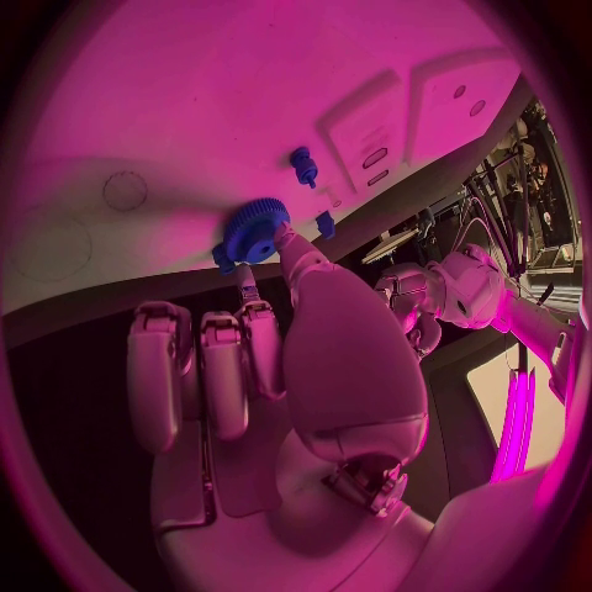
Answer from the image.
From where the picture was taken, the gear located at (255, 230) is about 12.6 centimetres away.
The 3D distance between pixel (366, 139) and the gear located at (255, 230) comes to 9.9 centimetres.
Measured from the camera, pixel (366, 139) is 8.8 centimetres away.
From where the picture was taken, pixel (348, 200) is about 18.7 centimetres away.
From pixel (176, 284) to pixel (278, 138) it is 19.6 centimetres.
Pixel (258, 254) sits 14.0 centimetres from the camera.
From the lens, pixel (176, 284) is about 19.3 centimetres away.
